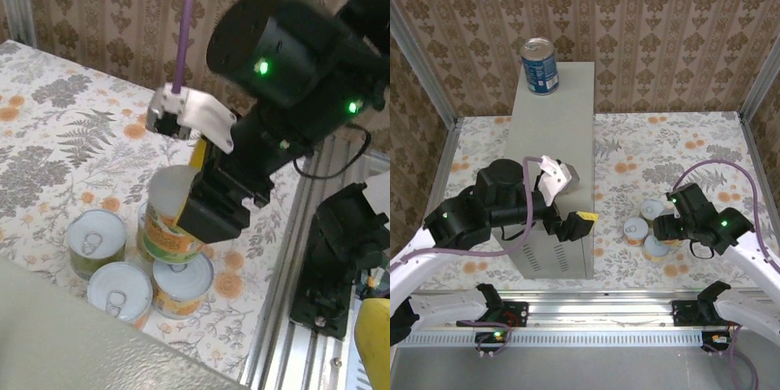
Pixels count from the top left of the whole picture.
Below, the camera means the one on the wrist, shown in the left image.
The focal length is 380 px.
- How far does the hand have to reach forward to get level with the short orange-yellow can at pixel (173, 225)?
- 0.222 m
